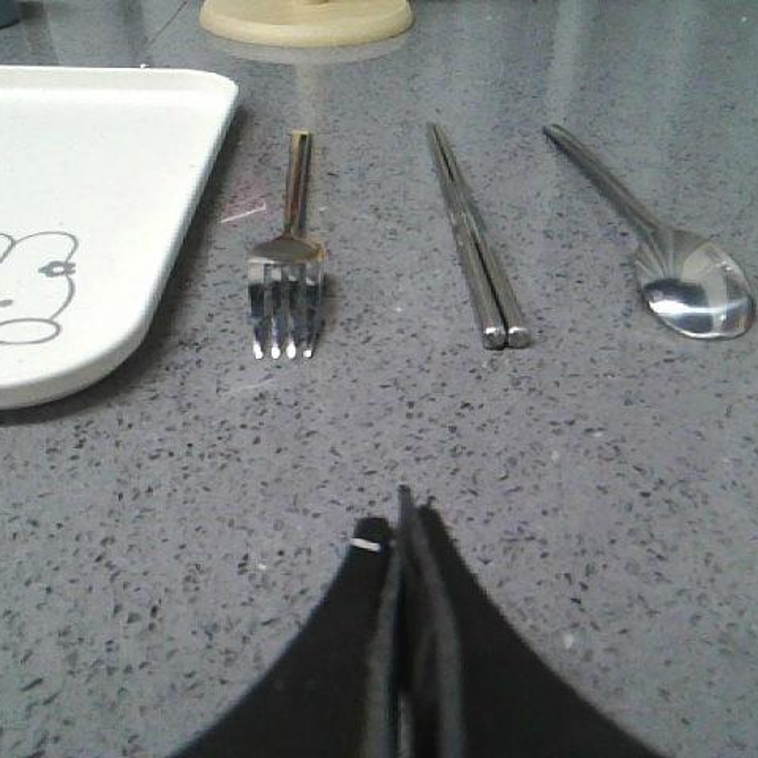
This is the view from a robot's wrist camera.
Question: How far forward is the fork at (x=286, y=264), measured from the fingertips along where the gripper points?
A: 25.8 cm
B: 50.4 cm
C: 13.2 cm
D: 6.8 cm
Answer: C

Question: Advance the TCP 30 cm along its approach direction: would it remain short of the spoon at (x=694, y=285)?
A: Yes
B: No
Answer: B

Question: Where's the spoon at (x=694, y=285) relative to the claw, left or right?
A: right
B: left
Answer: A

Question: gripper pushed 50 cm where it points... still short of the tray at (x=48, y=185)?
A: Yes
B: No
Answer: B

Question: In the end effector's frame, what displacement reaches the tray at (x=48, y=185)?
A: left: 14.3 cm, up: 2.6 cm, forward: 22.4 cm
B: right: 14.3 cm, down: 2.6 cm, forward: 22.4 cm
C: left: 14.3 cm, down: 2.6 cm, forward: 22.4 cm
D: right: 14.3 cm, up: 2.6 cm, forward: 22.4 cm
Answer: A

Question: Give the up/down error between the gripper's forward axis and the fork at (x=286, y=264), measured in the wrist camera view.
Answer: Up: 1.6 cm.

